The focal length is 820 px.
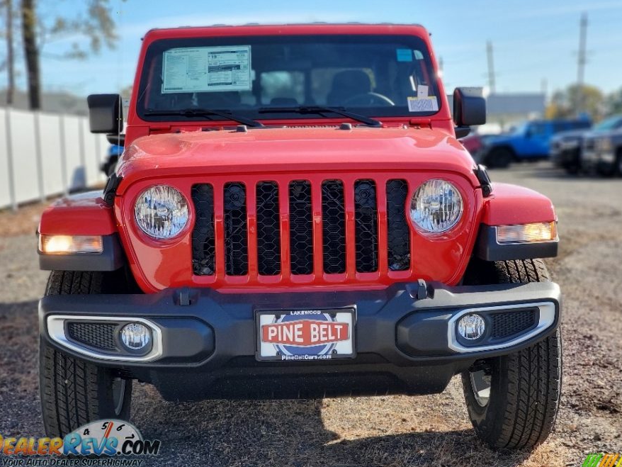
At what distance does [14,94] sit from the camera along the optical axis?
3446cm

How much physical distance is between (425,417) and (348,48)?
2.10 m

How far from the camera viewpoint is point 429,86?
15.0 ft

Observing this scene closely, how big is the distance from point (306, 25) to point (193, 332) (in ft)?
7.67

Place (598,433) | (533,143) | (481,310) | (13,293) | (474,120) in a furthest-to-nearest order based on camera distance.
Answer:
(533,143) > (13,293) > (474,120) > (598,433) > (481,310)

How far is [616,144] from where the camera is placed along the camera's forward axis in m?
20.6

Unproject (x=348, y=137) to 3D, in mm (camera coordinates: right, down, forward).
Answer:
(166, -428, 3649)

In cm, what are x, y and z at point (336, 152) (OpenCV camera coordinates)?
(11, -33, 335)

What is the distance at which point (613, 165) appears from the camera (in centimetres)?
2074

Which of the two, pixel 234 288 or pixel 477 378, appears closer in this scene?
pixel 234 288

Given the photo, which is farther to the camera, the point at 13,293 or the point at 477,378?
the point at 13,293

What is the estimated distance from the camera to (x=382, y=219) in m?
3.23

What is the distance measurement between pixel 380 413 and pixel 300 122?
1.59 meters

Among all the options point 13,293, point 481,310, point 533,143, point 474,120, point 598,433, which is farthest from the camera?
point 533,143

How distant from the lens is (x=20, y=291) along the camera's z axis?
7.82 m

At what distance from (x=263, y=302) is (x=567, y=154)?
825 inches

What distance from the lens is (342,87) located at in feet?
15.0

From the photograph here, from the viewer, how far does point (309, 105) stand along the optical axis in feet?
14.6

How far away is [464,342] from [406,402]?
1.42 meters

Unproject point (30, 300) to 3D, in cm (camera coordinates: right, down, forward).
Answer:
(-253, 61, 738)

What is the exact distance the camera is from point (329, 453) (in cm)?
373

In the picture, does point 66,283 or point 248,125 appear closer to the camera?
point 66,283

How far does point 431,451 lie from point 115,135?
8.35 feet
